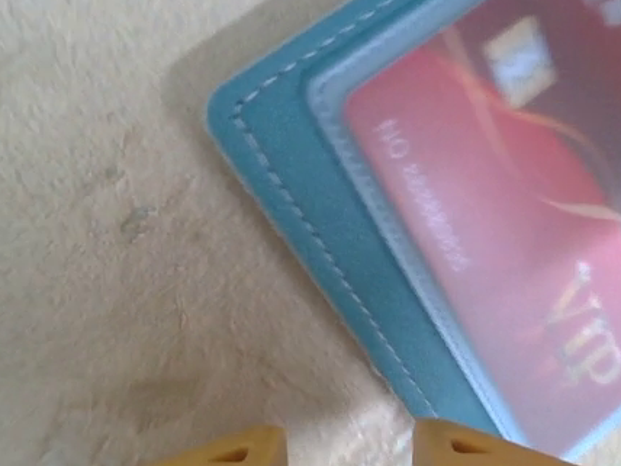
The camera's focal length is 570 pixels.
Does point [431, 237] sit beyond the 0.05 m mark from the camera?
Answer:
yes
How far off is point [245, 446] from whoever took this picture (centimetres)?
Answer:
Approximately 8.3 cm.
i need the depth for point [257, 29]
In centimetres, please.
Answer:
7.7 cm, roughly.
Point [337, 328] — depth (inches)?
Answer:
3.7 in from the camera.
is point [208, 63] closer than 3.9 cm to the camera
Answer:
no
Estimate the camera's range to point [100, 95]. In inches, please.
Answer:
Its depth is about 2.9 in.
